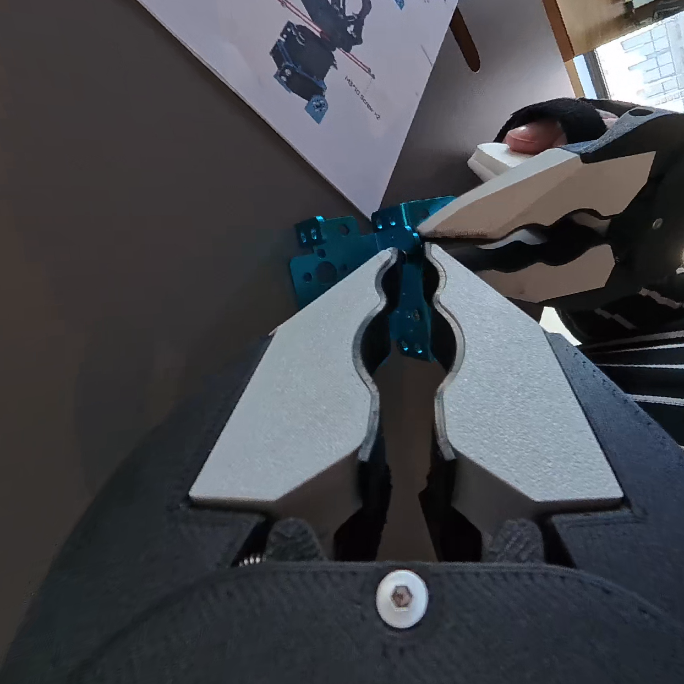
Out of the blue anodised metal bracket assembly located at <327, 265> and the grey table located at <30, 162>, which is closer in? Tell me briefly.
The grey table, by the look of it.

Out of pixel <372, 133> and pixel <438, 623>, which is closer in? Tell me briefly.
Pixel <438, 623>, by the look of it.

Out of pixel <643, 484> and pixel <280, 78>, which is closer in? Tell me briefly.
Pixel <643, 484>, by the look of it.

